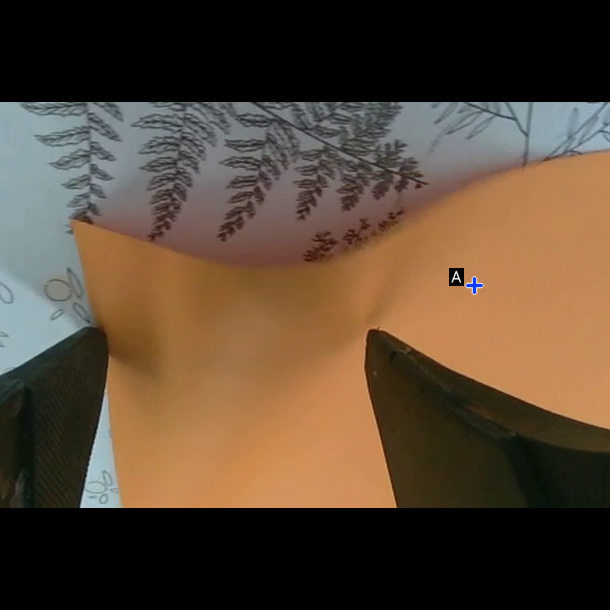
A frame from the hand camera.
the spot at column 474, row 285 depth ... 157 mm.
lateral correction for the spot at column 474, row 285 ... Right.
